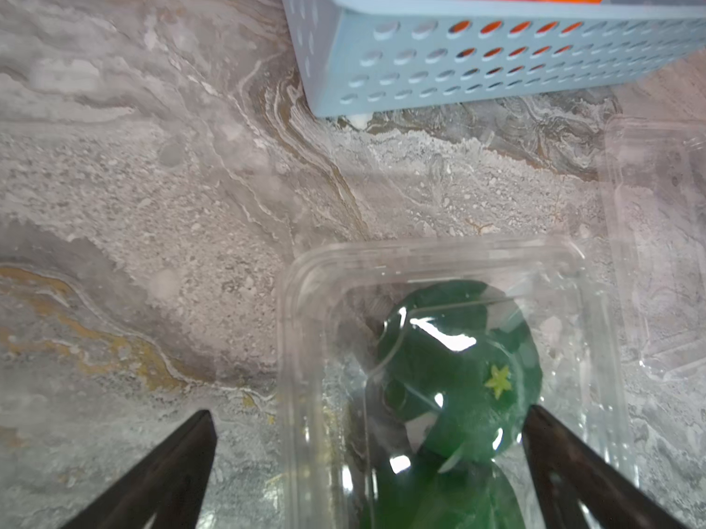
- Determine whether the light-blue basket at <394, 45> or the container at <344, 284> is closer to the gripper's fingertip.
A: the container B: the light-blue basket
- A
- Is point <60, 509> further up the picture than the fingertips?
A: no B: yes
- A
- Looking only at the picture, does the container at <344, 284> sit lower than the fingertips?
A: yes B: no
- B
